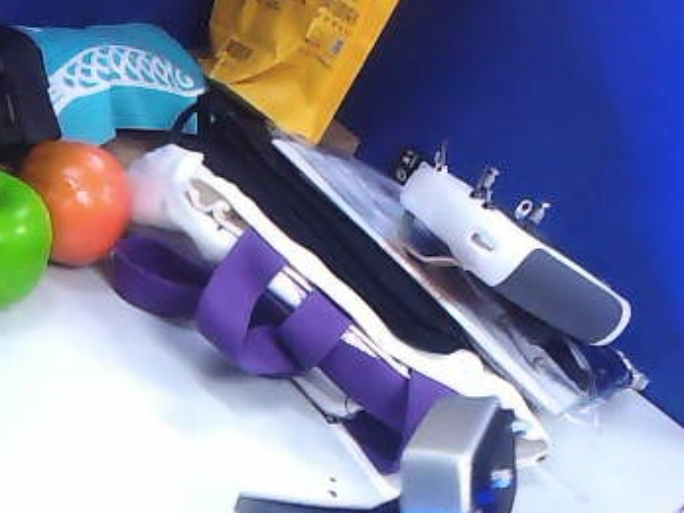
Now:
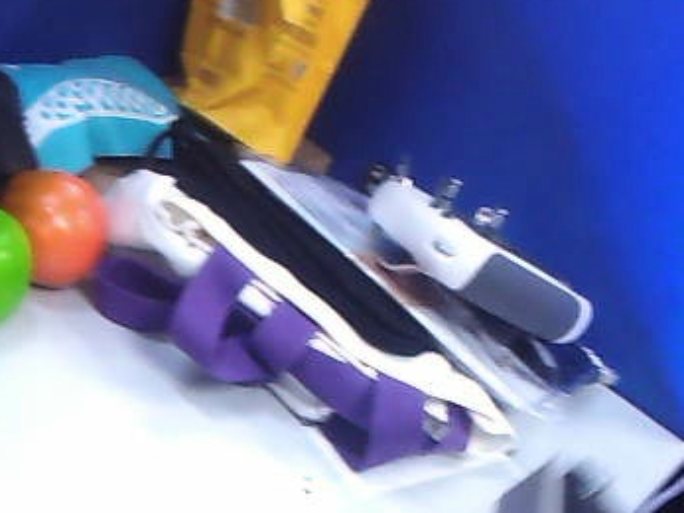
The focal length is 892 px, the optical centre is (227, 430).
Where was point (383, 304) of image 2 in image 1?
[416, 298]
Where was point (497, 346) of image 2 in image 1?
[531, 346]
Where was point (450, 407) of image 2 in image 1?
[485, 410]
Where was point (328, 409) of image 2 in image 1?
[356, 406]
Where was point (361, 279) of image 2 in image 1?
[394, 270]
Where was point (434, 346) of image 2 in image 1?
[468, 344]
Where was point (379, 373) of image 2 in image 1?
[412, 371]
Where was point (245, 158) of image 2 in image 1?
[276, 138]
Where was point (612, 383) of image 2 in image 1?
[642, 389]
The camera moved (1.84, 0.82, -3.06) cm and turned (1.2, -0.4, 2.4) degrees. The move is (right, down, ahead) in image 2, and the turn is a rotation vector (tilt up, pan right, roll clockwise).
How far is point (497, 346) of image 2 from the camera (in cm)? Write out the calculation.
In image 1: (531, 346)
Lens distortion: small
With the camera's turn undone = (531, 346) rotated by (-1.2, 0.4, -2.4) degrees = (534, 352)
Parallax in x = 534 - 497 = 37 px
Pixels from centre = 534 - 227 = 307 px
Depth = (focal length * move right - pixels from centre * move ahead) / parallax = (892 * 1.84 - 307 * (-3.06)) / 37 = (1641.28 - (-939.42)) / 37 = 2580.7 / 37 = 69.7 cm
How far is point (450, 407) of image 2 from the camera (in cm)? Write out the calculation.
In image 1: (485, 410)
Lens distortion: small
With the camera's turn undone = (485, 410) rotated by (-1.2, 0.4, -2.4) degrees = (491, 418)
Parallax in x = 491 - 450 = 41 px
Pixels from centre = 491 - 227 = 264 px
Depth = (focal length * move right - pixels from centre * move ahead) / parallax = (892 * 1.84 - 264 * (-3.06)) / 41 = (1641.28 - (-807.84)) / 41 = 2449.12 / 41 = 59.7 cm
